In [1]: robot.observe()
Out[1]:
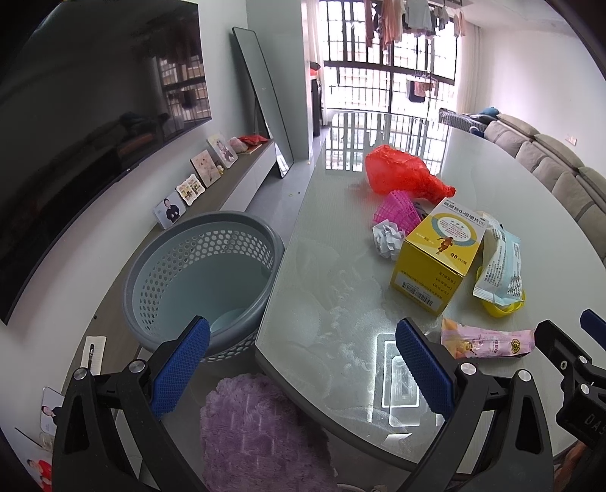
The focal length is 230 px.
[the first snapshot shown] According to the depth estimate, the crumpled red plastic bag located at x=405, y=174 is 30.4 cm from the camera.
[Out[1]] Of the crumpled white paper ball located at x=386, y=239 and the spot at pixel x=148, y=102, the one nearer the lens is the crumpled white paper ball located at x=386, y=239.
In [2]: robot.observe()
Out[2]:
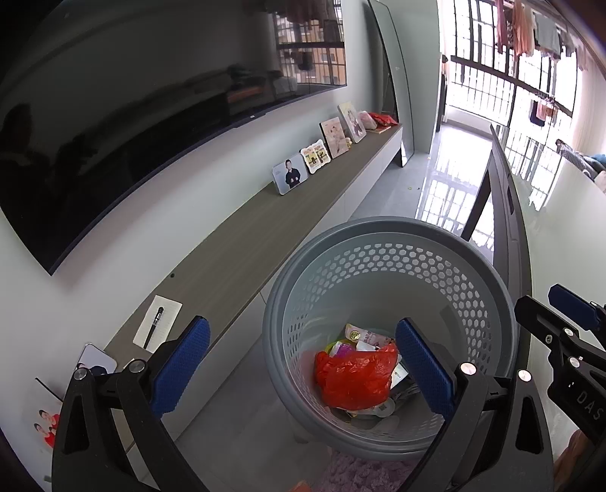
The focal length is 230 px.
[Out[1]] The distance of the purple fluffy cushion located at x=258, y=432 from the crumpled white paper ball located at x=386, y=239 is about 24.8 cm.
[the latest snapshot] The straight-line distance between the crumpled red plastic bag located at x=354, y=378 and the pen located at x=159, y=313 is 58.3 cm.
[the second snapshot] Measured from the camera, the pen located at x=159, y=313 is 58.2 cm away.
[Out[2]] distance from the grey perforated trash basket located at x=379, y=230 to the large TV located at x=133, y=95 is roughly 57.5 cm
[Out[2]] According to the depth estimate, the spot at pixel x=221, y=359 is 57.9 cm from the camera.
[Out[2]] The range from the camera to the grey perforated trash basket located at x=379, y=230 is 28.0 cm.
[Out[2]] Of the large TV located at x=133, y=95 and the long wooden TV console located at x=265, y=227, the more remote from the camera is the long wooden TV console.
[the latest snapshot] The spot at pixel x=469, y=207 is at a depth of 136.2 cm.
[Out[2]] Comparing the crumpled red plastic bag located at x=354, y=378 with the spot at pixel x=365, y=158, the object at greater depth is the spot at pixel x=365, y=158.
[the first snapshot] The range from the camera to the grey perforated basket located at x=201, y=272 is 44.1 cm.
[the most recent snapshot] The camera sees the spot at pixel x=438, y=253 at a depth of 26.4 cm.
